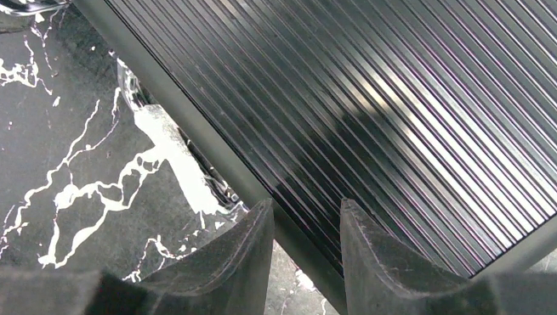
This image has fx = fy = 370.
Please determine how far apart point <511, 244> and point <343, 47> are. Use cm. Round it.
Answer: 10 centimeters
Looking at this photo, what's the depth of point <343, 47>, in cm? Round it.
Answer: The camera is 15 centimeters from point <343, 47>.
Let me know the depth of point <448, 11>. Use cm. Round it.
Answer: Close to 14 centimeters.
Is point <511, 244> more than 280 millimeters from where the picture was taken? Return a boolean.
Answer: False
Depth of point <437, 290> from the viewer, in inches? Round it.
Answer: Point <437, 290> sits about 2 inches away.
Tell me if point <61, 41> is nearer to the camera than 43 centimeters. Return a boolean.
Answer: True
